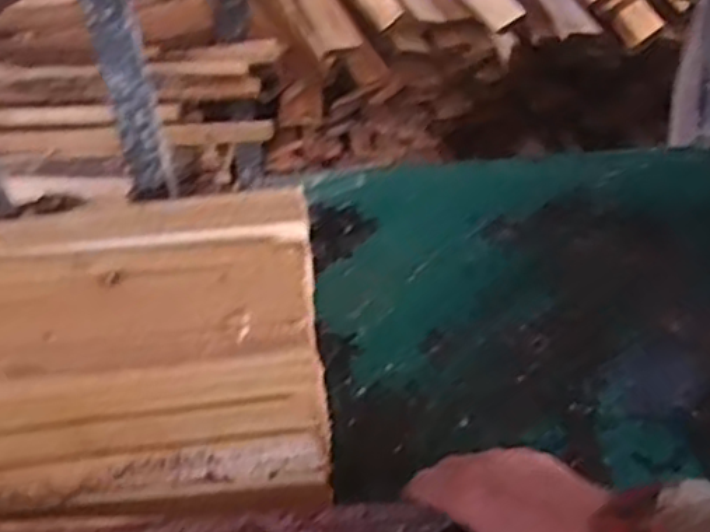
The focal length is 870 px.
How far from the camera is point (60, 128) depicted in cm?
124.4

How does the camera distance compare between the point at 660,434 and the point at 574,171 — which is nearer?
the point at 660,434

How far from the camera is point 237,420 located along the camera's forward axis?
0.52m

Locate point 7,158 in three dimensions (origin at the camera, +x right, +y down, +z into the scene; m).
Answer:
(-0.447, -0.135, 1.184)

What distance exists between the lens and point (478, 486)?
0.46 metres

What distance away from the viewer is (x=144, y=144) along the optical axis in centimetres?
84.8

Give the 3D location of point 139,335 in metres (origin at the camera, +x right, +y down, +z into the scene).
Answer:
(-0.136, 0.045, 0.562)

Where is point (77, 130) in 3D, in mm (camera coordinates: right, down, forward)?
(-373, -180, 1235)

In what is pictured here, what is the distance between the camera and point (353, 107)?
1.51 meters

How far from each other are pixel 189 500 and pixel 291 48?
117.2 cm

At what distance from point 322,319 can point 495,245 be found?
0.559 ft

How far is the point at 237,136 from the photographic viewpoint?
3.957 feet

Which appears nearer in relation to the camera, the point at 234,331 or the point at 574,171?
the point at 234,331

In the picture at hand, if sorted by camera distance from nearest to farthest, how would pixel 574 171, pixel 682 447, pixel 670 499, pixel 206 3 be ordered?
pixel 670 499 < pixel 682 447 < pixel 574 171 < pixel 206 3

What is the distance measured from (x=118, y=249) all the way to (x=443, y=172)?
0.34 metres

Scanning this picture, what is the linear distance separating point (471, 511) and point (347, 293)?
290mm

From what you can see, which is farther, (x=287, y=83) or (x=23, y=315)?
(x=287, y=83)

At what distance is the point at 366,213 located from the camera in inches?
31.27

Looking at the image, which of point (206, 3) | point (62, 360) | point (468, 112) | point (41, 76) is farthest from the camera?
point (468, 112)

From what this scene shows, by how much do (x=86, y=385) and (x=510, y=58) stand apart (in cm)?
119.5

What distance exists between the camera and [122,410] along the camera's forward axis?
0.53 m

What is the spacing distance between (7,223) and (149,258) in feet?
0.36

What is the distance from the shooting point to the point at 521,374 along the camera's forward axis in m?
0.66
